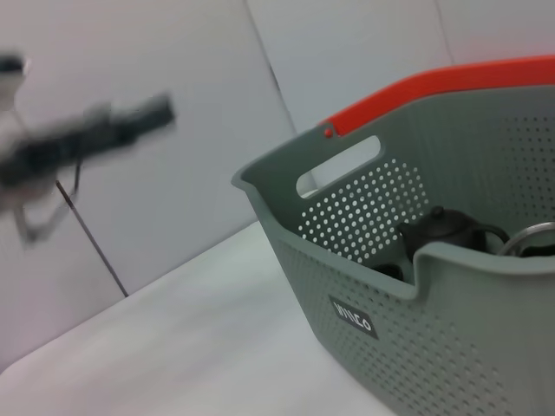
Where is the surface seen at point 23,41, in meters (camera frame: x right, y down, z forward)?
(-0.361, -0.236, 0.739)

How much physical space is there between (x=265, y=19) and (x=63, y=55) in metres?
0.31

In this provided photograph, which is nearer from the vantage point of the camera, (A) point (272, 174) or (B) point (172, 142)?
(A) point (272, 174)

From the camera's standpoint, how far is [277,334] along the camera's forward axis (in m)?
0.60

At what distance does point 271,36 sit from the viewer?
0.86 metres

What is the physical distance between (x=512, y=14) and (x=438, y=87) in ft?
0.33

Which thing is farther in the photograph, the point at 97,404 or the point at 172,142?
the point at 172,142

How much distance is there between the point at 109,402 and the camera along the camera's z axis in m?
0.62

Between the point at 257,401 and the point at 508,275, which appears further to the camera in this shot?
the point at 257,401

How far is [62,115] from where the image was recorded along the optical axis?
2.563ft

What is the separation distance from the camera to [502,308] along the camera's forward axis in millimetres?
234

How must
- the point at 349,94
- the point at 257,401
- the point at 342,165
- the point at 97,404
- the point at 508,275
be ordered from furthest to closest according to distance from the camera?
the point at 342,165
the point at 349,94
the point at 97,404
the point at 257,401
the point at 508,275

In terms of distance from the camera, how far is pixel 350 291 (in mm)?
360

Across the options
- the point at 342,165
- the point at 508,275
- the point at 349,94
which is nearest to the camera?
the point at 508,275

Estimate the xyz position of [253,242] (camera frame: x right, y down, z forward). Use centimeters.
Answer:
(-4.8, 5.3, 86.4)

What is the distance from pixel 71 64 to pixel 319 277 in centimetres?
56.0

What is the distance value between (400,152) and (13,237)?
0.58 metres

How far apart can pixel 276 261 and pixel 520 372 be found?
1.744 feet

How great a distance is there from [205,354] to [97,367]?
0.585 feet

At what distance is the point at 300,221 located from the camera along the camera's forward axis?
55.1 cm

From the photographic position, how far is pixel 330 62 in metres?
0.76

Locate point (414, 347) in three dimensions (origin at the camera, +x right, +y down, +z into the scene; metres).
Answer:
(0.081, 0.085, 0.326)

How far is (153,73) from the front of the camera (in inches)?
32.17
